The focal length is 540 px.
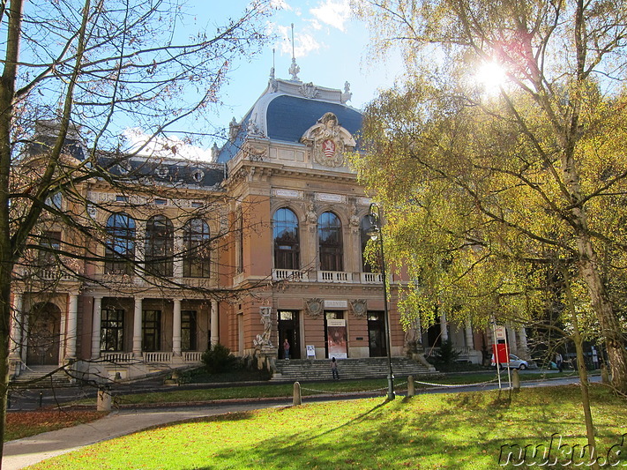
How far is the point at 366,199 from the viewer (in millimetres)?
40598

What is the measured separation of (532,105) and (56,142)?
13949 millimetres

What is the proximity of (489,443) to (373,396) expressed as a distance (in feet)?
45.6

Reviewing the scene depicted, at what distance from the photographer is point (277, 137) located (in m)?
38.8

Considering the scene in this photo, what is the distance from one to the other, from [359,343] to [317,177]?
12.1m

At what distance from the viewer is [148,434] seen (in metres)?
13.9

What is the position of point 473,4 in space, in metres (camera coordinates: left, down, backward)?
(-3.95, -5.70, -13.45)

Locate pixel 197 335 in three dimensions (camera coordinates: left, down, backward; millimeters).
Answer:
(8764, 7622, -40837)

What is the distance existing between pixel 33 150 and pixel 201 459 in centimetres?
622

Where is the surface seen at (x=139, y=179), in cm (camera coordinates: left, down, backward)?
(209, -67, -646)

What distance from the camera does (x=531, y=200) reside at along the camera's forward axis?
1348 cm

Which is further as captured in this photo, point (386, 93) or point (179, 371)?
point (179, 371)

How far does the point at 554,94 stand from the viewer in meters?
13.3

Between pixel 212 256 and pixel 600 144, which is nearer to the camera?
pixel 212 256

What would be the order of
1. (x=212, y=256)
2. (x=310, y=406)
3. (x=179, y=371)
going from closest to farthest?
(x=212, y=256) → (x=310, y=406) → (x=179, y=371)

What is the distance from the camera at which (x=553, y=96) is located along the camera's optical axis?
13202 mm

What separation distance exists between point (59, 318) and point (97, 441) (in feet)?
75.6

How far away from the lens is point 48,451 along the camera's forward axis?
1206 centimetres

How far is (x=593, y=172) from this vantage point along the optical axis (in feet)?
44.6

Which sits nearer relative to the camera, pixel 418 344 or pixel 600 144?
pixel 600 144

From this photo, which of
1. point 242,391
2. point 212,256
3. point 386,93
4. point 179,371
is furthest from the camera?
point 179,371

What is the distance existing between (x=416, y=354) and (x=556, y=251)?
25.4 metres

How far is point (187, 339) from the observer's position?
4079 cm
